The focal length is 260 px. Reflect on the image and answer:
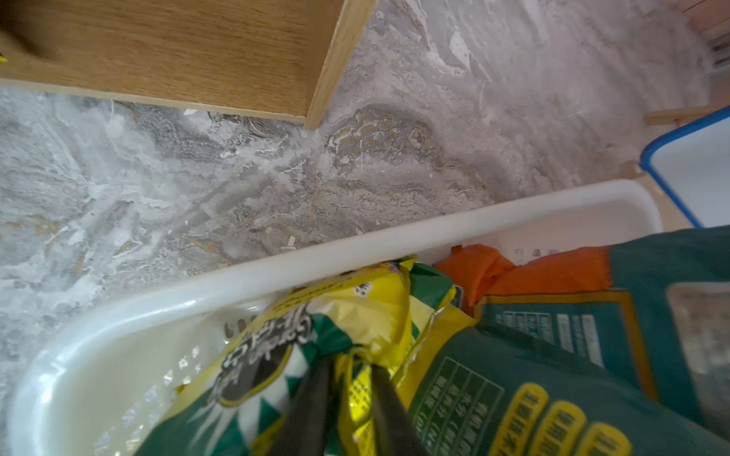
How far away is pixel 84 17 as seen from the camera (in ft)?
0.506

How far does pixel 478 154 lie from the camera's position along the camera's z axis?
10.90 inches

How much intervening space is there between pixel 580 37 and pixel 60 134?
519mm

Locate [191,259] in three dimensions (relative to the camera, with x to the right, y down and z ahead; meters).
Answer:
(-0.131, 0.022, 0.191)

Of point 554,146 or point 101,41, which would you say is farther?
point 554,146

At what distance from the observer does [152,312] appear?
0.096m

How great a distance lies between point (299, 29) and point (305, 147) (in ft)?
0.277

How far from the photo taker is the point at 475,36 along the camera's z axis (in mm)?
275

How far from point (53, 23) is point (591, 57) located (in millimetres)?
513

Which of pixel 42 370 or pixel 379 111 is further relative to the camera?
pixel 379 111

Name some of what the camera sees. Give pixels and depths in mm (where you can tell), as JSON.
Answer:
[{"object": "white basket", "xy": [355, 250], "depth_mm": 123}, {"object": "yellow-green fertilizer bag", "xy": [355, 311]}]

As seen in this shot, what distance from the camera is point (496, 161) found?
0.284 m

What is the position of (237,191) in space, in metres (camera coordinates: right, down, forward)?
(-0.102, -0.027, 0.201)

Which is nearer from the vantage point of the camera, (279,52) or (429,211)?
(279,52)

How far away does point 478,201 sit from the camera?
0.908 feet

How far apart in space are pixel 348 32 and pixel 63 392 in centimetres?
16.9

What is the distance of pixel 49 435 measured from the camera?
8.7cm

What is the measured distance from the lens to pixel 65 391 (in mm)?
89
